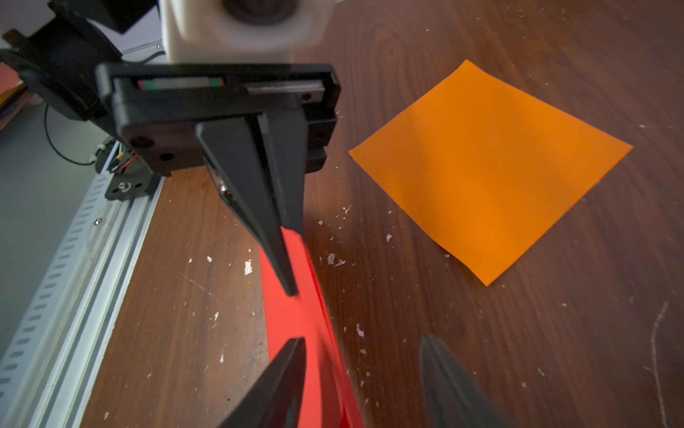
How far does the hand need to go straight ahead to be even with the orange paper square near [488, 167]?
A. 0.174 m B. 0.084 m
A
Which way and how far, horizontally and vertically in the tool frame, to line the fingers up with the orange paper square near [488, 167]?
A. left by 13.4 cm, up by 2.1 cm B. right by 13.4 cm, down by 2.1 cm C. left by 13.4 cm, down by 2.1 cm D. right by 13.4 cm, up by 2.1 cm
D
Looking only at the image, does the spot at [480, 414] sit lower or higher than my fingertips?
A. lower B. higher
A
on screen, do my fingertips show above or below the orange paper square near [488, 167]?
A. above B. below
B
